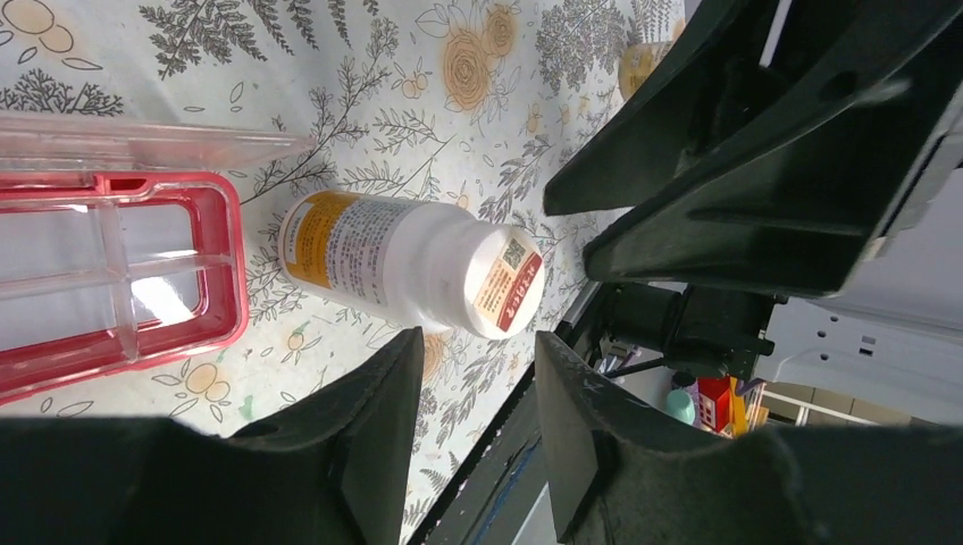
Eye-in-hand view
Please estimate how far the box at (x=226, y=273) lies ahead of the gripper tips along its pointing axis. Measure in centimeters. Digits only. 3.9
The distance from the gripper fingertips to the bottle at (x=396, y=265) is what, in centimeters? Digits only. 4.1
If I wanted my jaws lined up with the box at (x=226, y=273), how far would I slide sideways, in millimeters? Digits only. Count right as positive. -96
